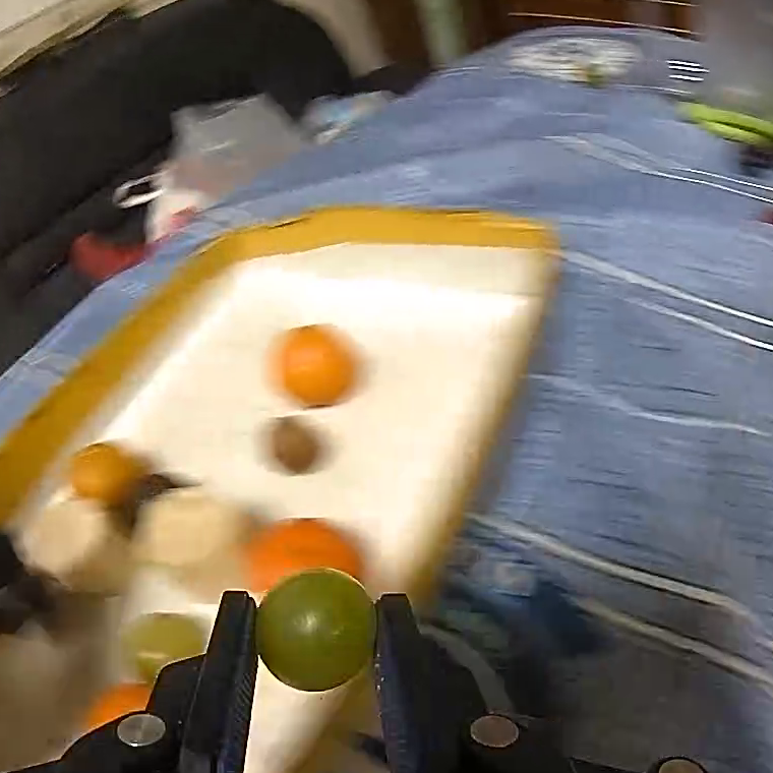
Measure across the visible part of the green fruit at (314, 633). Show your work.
Real span ≈ 2.5 cm
Edge pixels: (309, 692), (321, 568)
Apparent span = √((321 − 309)² + (692 − 568)²) = 125 px
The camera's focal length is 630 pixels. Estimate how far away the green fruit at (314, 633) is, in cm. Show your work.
Depth = focal length × real span ÷ apparent span = 630 × 2.5 ÷ 125 = 12.6 cm
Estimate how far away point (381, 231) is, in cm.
28.3
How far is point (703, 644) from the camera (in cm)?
14.9
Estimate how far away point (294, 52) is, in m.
1.11
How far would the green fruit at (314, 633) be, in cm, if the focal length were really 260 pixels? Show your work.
Depth = focal length × real span ÷ apparent span = 260 × 2.5 ÷ 125 = 5.2 cm
